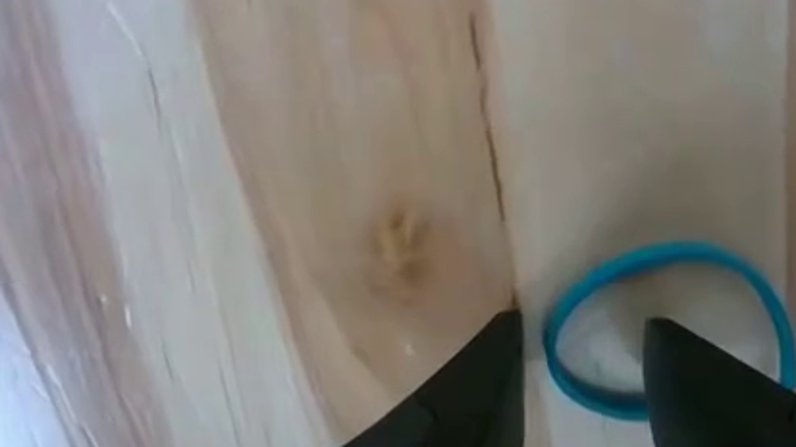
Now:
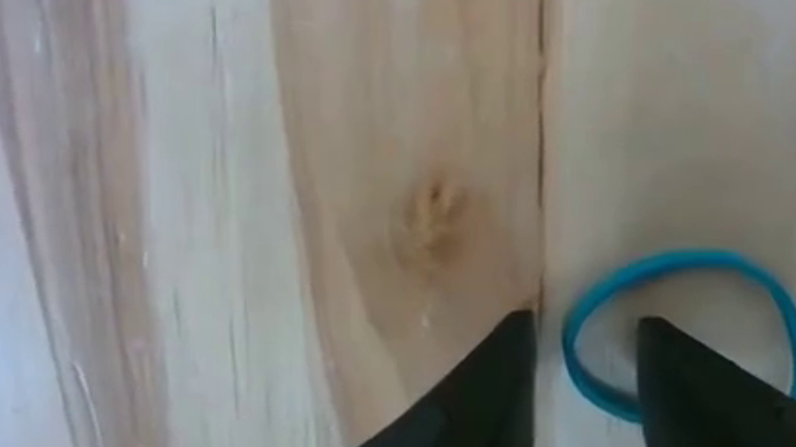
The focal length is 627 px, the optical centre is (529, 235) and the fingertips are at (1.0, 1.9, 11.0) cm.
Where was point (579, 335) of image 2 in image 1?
[559, 338]
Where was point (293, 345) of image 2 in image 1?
[284, 384]
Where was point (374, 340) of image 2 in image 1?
[362, 370]
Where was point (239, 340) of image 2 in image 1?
[231, 385]
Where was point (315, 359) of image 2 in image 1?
[306, 397]
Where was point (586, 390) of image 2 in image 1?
[571, 391]
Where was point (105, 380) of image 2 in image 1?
[113, 437]
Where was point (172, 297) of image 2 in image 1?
[161, 352]
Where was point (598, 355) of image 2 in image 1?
[582, 356]
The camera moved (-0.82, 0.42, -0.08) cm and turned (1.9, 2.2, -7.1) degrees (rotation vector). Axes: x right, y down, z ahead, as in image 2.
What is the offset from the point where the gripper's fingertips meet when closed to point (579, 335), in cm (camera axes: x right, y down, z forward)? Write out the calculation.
In image 1: (559, 338)
Lens distortion: small
With the camera's turn undone = (559, 338) rotated by (-1.9, -2.2, 7.1) degrees = (521, 361)
Disparity in x = 521 - 579 = -58 px
Pixels from centre = 521 - 529 = -8 px
Depth = (focal length * move right - pixels from centre * move ahead) / disparity = (627 * (-0.82) - (-8) * (-0.08)) / (-58) = (-514.14 - 0.64) / (-58) = -514.78 / (-58) = 8.9 cm
Right of the camera = (x - centre x) * depth / focal length = (579 - 529) * 8.9 / 627 = 0.7 cm
Down from the camera = (y - centre y) * depth / focal length = (335 - 235) * 8.9 / 627 = 1.4 cm
From the fingertips = (right, down, depth) - fingertips = (0.7, 1.4, 8.9) - (1.0, 1.9, 11.0) = (-0.3, -0.5, -2.1) cm
Between the fingers? maybe
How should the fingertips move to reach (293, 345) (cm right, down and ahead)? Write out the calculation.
In image 1: (284, 384)
Lens distortion: small
With the camera's turn undone = (284, 384) rotated by (-1.9, -2.2, 7.1) degrees = (235, 375)
Disparity in x = 235 - 293 = -58 px
Pixels from centre = 235 - 529 = -294 px
Depth = (focal length * move right - pixels from centre * move ahead) / disparity = (627 * (-0.82) - (-294) * (-0.08)) / (-58) = (-514.14 - 23.52) / (-58) = -537.66 / (-58) = 9.3 cm
Right of the camera = (x - centre x) * depth / focal length = (293 - 529) * 9.3 / 627 = -3.5 cm
Down from the camera = (y - centre y) * depth / focal length = (345 - 235) * 9.3 / 627 = 1.6 cm
From the fingertips = (right, down, depth) - fingertips = (-3.5, 1.6, 9.3) - (1.0, 1.9, 11.0) = (-4.5, -0.3, -1.7) cm
Between the fingers? maybe
